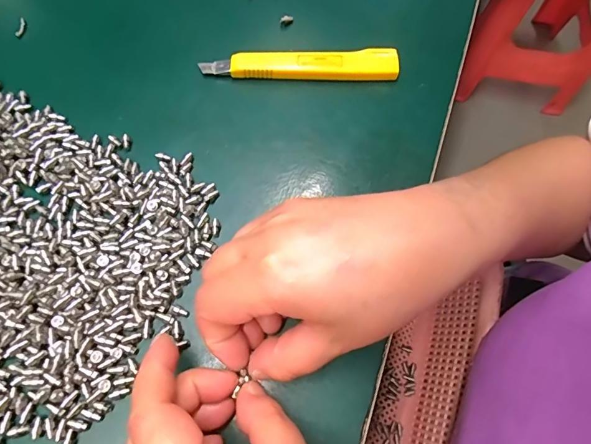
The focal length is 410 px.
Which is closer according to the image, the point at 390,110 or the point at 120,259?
the point at 120,259

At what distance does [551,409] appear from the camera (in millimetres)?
195

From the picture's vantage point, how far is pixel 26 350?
0.699 ft

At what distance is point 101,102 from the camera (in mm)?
278

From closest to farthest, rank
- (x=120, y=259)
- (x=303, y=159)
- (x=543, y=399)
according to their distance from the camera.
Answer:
1. (x=543, y=399)
2. (x=120, y=259)
3. (x=303, y=159)

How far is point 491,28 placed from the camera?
0.975 meters

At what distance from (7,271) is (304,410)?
0.584 feet

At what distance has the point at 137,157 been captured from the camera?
26.0cm

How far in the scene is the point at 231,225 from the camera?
246 millimetres

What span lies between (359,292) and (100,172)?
7.08 inches

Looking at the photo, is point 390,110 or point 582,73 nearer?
point 390,110

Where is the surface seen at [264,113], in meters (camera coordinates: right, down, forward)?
(-0.021, -0.073, 0.273)

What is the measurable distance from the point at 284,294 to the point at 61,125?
201 millimetres

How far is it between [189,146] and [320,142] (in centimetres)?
8.5

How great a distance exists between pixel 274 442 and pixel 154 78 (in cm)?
24.2

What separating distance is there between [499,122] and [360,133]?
3.862 ft

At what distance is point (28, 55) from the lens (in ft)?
0.954

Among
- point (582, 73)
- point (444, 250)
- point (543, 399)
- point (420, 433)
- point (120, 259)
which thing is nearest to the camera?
point (444, 250)

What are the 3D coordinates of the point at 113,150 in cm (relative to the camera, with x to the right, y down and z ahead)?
(-11.6, -4.5, 25.9)

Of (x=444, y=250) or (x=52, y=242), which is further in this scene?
(x=52, y=242)

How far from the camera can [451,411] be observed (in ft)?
1.030

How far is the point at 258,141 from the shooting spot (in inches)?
10.47

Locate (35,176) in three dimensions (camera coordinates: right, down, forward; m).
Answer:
(-0.160, -0.028, 0.251)
